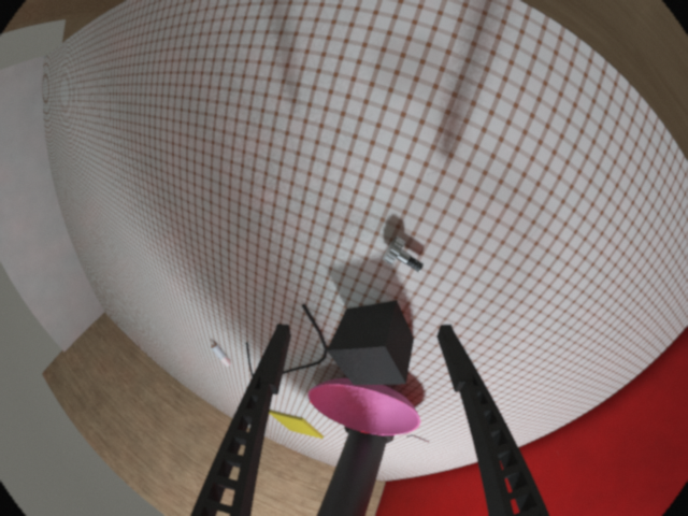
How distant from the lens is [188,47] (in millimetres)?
137

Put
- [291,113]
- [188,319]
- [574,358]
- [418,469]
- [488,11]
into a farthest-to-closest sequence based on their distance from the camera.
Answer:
[418,469], [188,319], [574,358], [291,113], [488,11]

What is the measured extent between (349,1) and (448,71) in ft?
0.25

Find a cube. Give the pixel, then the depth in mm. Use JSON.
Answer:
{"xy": [373, 344], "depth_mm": 176}

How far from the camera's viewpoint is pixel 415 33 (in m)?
0.10

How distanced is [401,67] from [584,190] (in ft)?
0.47

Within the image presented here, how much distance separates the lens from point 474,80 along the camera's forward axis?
0.11 metres

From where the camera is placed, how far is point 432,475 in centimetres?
51.6

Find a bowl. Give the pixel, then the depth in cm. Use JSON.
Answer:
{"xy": [364, 407], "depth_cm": 33.2}

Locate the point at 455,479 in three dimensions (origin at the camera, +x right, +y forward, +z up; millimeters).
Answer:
(280, 424, -559)

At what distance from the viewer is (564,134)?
101 mm

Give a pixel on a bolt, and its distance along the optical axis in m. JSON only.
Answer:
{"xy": [401, 255], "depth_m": 0.170}

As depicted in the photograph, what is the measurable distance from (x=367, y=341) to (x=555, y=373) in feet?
0.76

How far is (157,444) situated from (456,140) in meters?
1.15

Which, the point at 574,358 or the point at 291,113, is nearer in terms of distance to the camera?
the point at 291,113

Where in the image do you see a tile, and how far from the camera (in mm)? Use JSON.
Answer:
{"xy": [296, 424], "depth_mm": 479}

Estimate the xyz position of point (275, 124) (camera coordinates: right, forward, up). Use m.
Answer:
(-0.049, 0.160, 0.095)

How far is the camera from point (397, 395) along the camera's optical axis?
251mm

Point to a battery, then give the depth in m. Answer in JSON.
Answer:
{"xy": [220, 354], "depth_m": 0.387}

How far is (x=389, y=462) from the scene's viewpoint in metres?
0.51

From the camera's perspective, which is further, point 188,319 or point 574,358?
point 188,319

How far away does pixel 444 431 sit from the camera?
1.064 ft
